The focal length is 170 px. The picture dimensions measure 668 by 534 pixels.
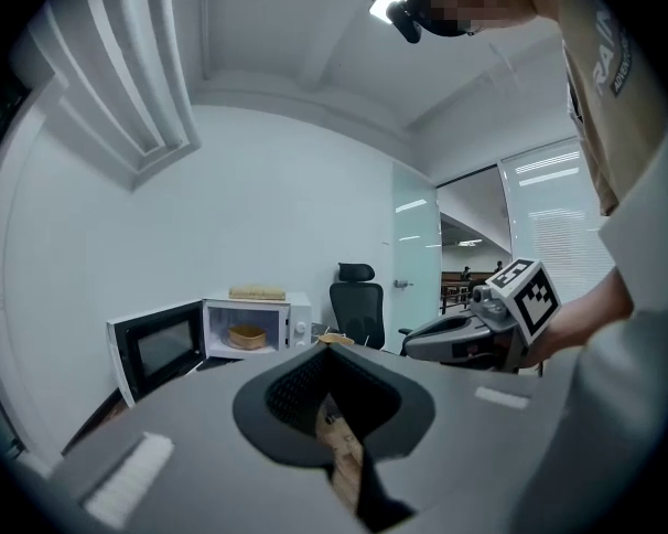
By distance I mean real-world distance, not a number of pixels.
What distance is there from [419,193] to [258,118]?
6.355 ft

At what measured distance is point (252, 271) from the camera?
114.0cm

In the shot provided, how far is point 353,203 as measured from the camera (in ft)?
4.855

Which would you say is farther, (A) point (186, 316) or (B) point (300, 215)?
(B) point (300, 215)

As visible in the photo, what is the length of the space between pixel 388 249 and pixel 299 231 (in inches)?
35.60

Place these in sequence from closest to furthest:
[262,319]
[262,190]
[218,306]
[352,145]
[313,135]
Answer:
[218,306] < [262,319] < [262,190] < [313,135] < [352,145]

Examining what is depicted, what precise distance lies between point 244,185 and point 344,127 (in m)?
1.445

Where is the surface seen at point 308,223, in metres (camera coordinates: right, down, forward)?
(-0.210, -0.354, 1.310)

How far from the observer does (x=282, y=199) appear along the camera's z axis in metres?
1.223

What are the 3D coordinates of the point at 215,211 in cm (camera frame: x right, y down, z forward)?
(-85.7, -40.2, 101.7)

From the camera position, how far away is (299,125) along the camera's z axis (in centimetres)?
126.4

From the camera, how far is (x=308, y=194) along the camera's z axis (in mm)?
1308

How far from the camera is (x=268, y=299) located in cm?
60.6

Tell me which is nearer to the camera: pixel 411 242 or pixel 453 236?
pixel 411 242

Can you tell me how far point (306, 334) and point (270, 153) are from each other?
1.394 m

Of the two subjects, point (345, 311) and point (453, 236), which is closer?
point (345, 311)

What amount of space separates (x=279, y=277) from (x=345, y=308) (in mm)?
550

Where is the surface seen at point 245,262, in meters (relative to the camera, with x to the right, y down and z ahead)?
(-0.642, -0.035, 1.117)

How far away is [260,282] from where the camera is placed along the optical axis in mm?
1162

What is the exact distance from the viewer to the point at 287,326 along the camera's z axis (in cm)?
60.2

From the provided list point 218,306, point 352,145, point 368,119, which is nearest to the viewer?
point 218,306

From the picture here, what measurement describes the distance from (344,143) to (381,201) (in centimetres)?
70.8

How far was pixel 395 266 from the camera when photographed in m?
1.649
